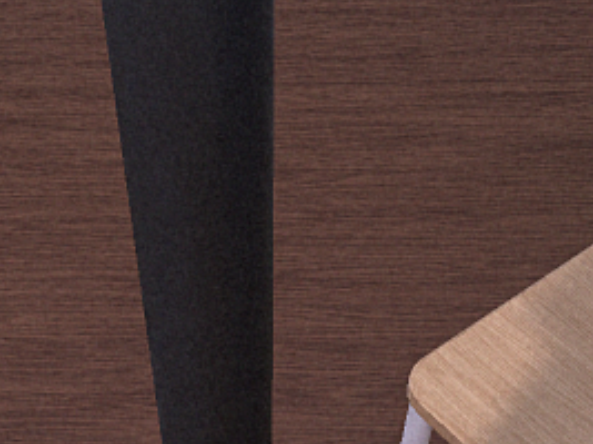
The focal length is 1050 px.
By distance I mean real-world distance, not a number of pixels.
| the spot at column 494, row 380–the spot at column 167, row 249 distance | 2.8 feet. |
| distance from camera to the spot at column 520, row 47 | 7.5 feet. |
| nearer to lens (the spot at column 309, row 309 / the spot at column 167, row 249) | The spot at column 167, row 249. |
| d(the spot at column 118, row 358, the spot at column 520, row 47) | 3.7 feet. |
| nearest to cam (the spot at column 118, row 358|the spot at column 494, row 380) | The spot at column 494, row 380. |
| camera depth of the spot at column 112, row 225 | 6.2 feet. |
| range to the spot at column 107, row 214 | 6.2 feet. |
